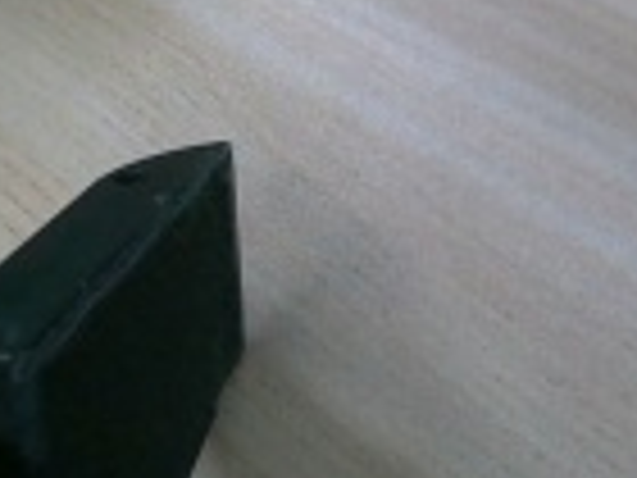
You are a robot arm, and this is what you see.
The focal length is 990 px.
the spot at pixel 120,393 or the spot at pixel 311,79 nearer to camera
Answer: spot at pixel 120,393
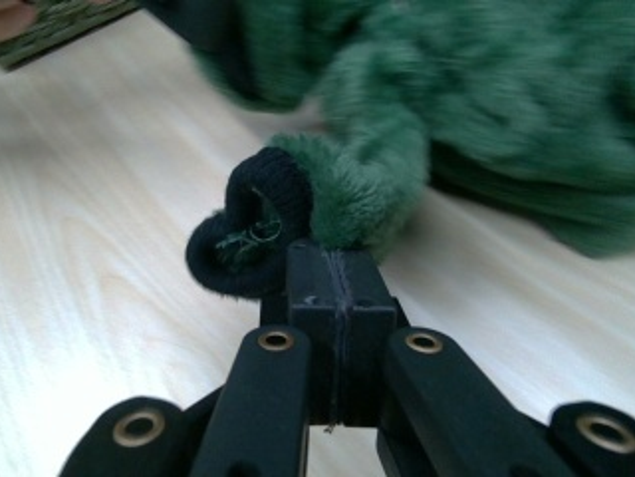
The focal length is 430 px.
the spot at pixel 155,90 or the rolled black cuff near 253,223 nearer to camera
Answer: rolled black cuff near 253,223
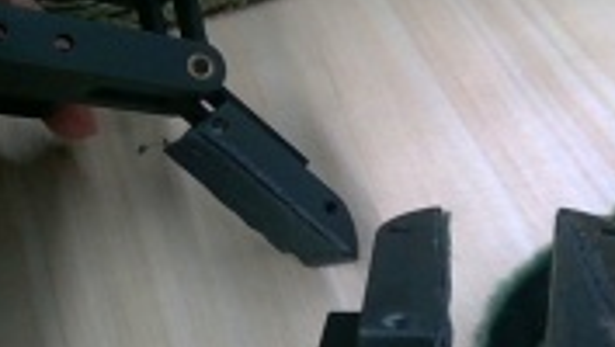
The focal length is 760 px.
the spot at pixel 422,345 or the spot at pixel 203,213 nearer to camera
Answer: spot at pixel 422,345
